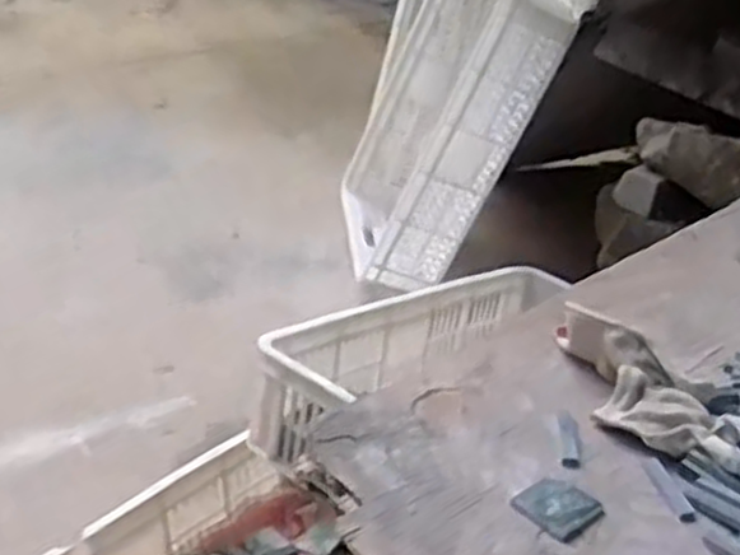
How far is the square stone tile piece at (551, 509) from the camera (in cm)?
70.9
